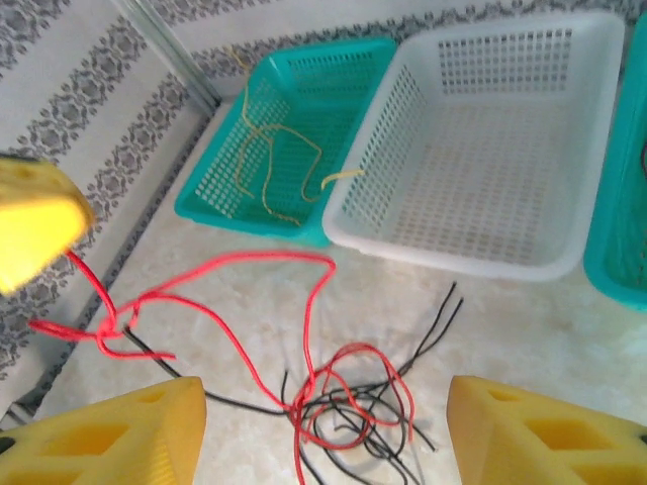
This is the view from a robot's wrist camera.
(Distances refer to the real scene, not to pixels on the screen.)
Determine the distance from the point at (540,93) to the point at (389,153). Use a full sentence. The point at (389,153) lies at a distance from the point at (540,93) of about 22.0 cm.
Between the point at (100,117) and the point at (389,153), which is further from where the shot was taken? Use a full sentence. Between the point at (389,153) and the point at (100,117), the more distant from the lens is the point at (100,117).
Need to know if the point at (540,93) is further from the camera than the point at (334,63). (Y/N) N.
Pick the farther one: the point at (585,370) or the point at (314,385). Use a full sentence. Between the point at (585,370) and the point at (314,385), the greater distance from the camera belongs to the point at (314,385).
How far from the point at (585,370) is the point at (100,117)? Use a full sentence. The distance separating the point at (100,117) and the point at (585,370) is roughly 85.6 cm.
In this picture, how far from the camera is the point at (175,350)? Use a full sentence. The camera is separated from the point at (175,350) by 60.3 cm.
